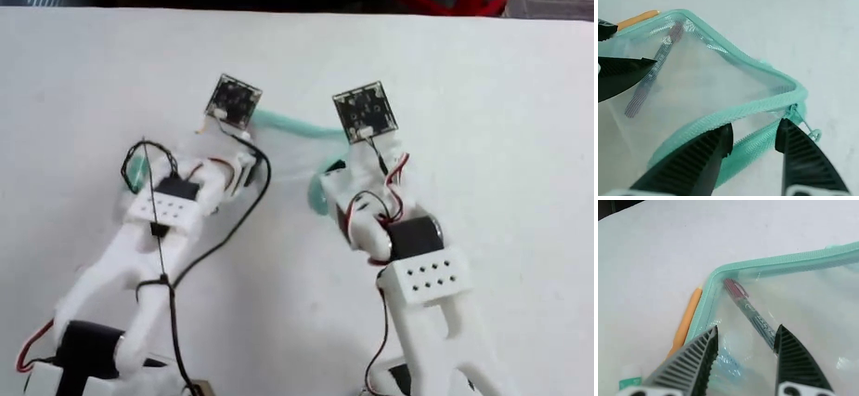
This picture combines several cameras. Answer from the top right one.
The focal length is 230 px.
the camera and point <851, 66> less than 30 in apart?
yes
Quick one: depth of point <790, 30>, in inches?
~12.3 in
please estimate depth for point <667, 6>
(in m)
~0.311 m
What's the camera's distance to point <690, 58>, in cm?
~27.4 cm
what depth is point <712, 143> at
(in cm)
~11.4 cm
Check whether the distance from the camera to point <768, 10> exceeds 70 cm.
no
